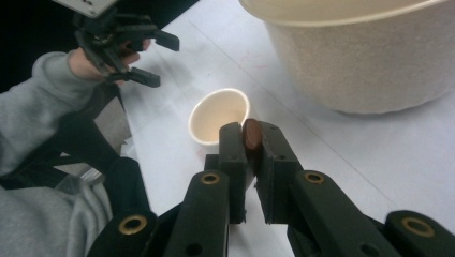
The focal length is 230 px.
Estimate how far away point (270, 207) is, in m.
0.081
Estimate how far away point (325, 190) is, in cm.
6.5
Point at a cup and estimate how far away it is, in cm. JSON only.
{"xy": [220, 115], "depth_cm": 24.9}
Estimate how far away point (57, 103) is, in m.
0.404
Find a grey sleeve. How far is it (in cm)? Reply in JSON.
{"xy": [48, 101], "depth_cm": 39.7}
